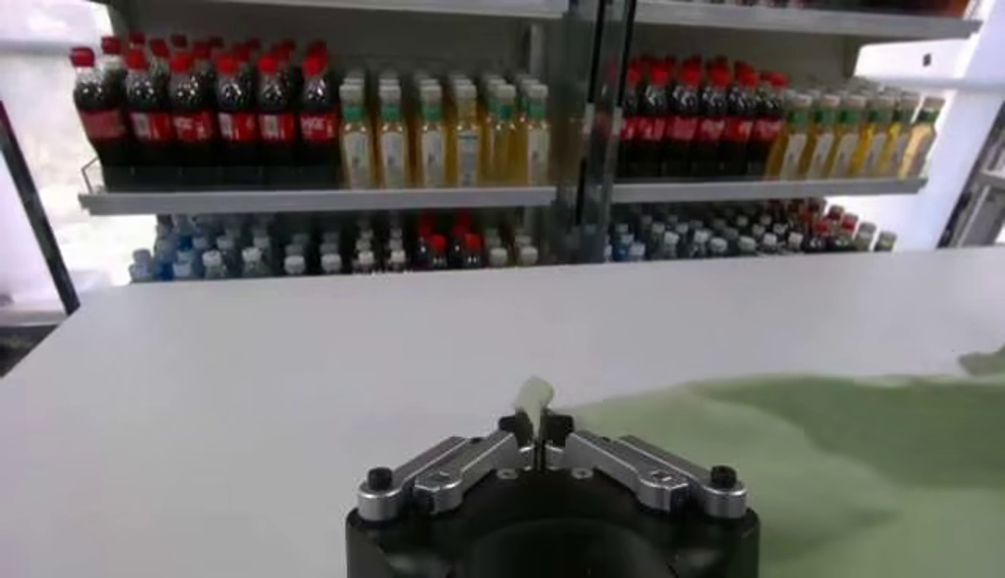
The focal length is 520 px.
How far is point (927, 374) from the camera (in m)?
0.427
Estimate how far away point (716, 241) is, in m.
1.273
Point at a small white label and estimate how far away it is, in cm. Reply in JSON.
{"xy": [393, 139], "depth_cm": 99.7}
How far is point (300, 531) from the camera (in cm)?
28.3
